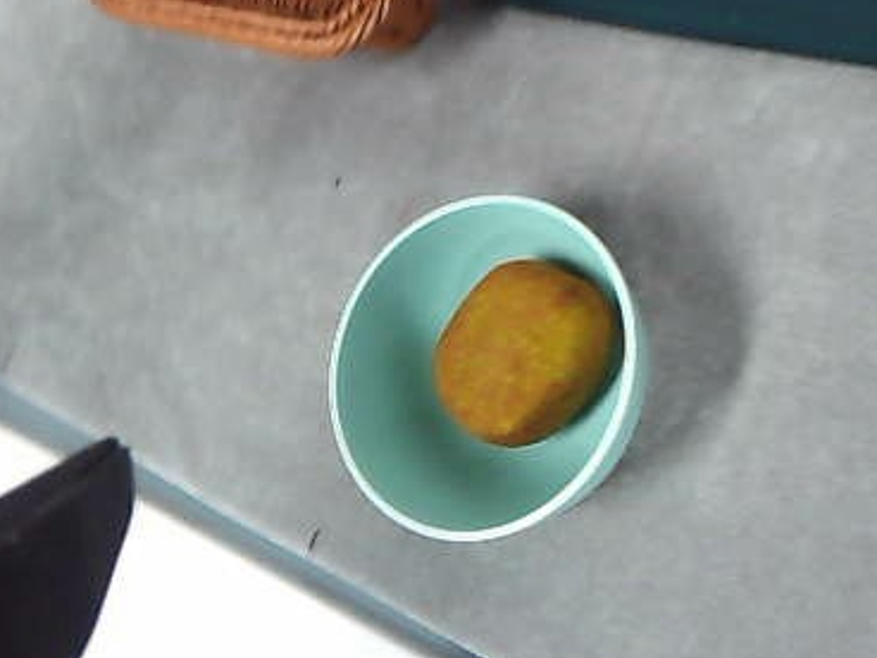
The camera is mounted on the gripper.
Q1. How far left/right, up/down and in/out from the fingertips is the large round mint-green bowl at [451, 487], in centimeters? A rough figure will do. Say it as you would aloud.
A1. Three centimetres left / sixteen centimetres down / twenty-two centimetres forward

Q2. Report fingertip-to-small oval brownish-orange fruit range. Give it in centimeters. A rough figure will do. Say it as you would aloud.
A2. Twenty-five centimetres

